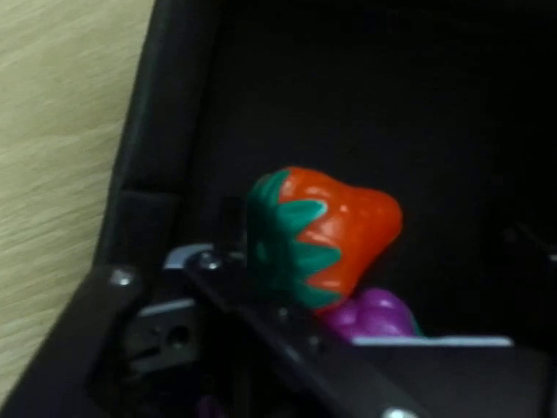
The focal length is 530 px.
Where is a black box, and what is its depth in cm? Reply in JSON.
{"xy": [154, 75], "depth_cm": 13.4}
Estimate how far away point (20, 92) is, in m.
0.20
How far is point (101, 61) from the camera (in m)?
0.20
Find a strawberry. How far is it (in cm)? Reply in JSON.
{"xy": [338, 229], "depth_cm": 14.1}
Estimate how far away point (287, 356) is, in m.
0.08
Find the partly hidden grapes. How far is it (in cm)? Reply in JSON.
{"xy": [376, 316], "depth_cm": 14.2}
